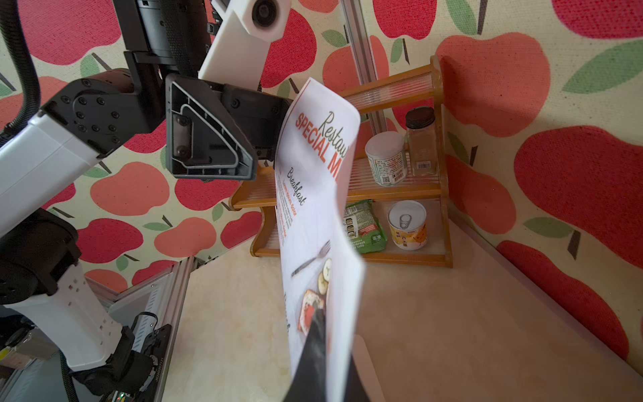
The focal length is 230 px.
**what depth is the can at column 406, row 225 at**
442 mm

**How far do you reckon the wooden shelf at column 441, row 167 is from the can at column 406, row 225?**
125 mm

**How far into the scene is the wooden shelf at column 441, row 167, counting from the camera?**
374 mm

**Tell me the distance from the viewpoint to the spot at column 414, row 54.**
437 mm

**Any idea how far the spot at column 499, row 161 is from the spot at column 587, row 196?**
110 mm

